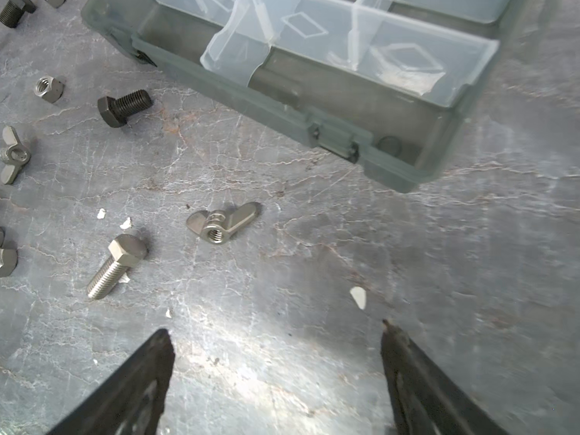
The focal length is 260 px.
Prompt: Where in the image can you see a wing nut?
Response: (223, 222)

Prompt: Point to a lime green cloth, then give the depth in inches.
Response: The camera can't see the lime green cloth from here.

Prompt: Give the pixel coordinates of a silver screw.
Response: (117, 267)

